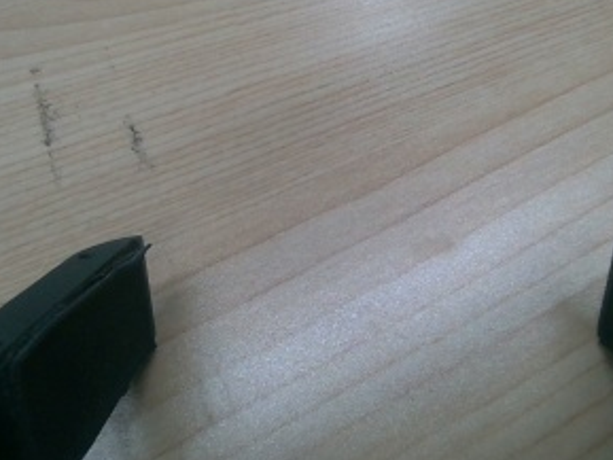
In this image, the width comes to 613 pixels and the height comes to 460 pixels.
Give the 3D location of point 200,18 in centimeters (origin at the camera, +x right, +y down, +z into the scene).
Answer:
(-3.2, -6.4, 14.0)

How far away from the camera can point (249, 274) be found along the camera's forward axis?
10.3 cm

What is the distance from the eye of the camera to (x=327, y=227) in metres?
0.107

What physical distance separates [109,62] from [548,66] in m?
0.125

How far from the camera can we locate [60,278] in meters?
0.071

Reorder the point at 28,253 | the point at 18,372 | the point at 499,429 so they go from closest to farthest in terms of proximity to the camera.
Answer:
the point at 18,372
the point at 499,429
the point at 28,253

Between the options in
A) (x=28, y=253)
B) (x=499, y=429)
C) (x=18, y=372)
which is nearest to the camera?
(x=18, y=372)

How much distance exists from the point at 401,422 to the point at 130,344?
52mm

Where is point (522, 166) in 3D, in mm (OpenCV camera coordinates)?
(54, -16, 112)

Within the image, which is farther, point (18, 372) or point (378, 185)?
point (378, 185)

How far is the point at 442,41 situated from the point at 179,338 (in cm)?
10.7

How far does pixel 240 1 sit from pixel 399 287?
0.334ft

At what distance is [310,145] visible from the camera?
11.8 cm

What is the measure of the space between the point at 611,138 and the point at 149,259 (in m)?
0.118

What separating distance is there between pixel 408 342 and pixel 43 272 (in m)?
0.082

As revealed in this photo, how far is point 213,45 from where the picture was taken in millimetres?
134

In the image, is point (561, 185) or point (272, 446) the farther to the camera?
point (561, 185)

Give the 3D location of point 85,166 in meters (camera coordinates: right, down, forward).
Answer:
(-0.055, -0.016, 0.118)

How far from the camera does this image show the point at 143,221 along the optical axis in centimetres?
11.0

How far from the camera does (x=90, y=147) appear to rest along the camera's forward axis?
0.396ft

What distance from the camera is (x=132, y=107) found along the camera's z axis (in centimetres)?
12.6

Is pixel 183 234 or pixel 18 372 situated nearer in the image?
pixel 18 372

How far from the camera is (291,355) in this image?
0.312 ft
